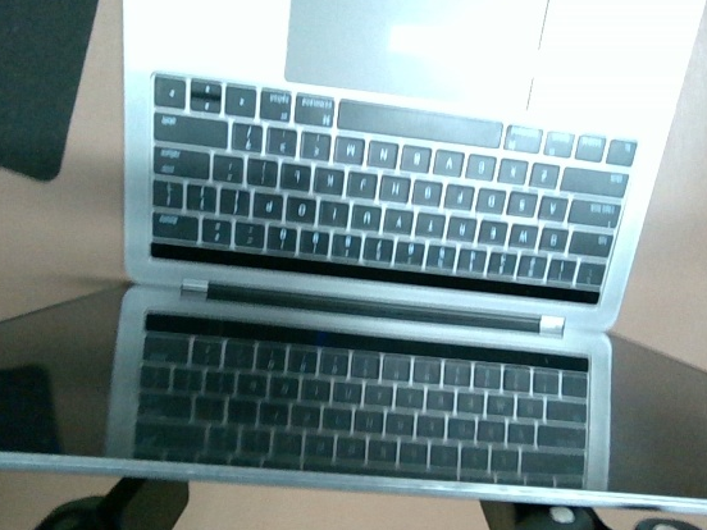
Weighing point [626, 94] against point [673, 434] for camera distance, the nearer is point [673, 434].
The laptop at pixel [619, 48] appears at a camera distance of 26.3 centimetres.
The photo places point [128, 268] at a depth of 29.4 centimetres.
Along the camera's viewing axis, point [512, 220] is 28.9 centimetres out.
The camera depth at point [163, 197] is 28.2 centimetres.
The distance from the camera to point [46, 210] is 28.9 centimetres.
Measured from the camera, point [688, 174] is 28.7 centimetres away.
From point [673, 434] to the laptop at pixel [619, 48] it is 20.9 centimetres.
